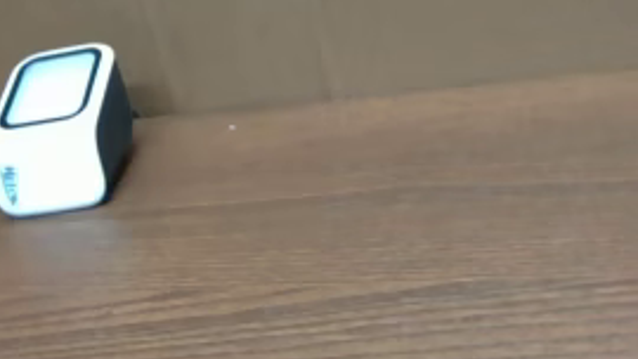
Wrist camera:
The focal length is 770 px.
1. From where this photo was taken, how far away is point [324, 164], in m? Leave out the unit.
0.562
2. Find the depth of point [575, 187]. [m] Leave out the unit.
0.468
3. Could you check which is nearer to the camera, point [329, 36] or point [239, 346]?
point [239, 346]
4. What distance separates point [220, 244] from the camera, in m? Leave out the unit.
0.491
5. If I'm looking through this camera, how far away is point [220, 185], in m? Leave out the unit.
0.564
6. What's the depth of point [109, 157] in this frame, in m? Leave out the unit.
0.580
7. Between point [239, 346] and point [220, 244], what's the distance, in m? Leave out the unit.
0.102
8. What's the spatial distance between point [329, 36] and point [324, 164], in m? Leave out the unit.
0.131
